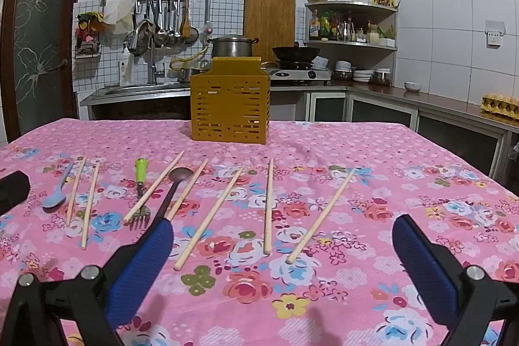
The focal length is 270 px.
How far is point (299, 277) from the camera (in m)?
0.188
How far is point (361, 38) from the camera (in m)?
1.883
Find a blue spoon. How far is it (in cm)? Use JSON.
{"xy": [57, 192], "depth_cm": 25.7}
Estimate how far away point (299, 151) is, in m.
0.463
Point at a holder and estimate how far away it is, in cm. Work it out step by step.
Location: (230, 106)
Endpoints: (190, 100), (270, 100)
Size in pixels = 270 - 190 = 80 px
True size ≈ 15.6 cm
Distance from the camera = focal length · true size / size in pixels = 270 · 15.6 / 80 = 52.6 cm
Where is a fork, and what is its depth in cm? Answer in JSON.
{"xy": [141, 192], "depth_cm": 29.8}
